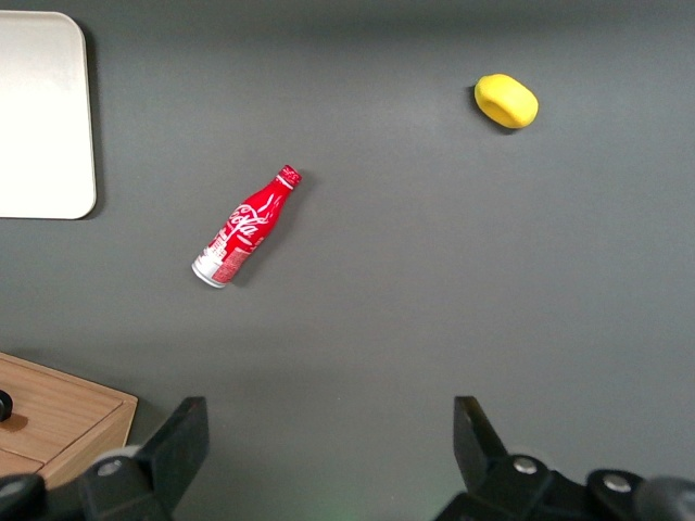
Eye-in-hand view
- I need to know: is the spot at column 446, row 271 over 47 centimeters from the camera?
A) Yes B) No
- A
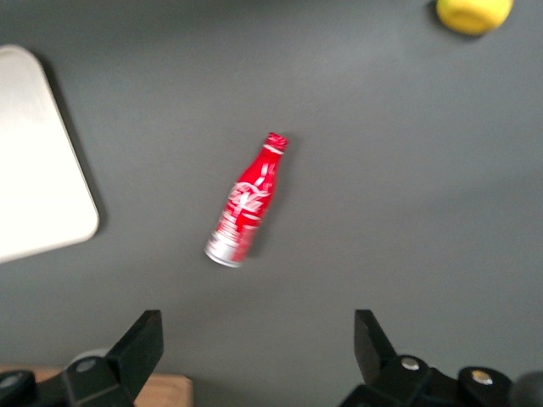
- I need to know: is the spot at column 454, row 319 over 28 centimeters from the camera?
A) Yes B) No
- A
